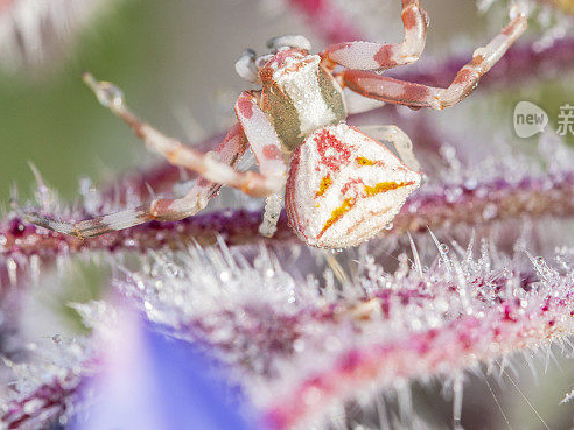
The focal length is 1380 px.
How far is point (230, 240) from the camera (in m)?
0.038
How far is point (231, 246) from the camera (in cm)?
3.8
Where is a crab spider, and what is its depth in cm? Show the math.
Pixel: (312, 129)
Endpoints: (60, 231), (525, 14)
Span in the image = √((525 - 60)² + (231 - 14)²) = 513 px
Real span ≈ 1.4 cm
Depth = focal length · real span / span in the image = 1380 · 1.4 / 513 = 3.8 cm
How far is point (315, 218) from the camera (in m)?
0.037
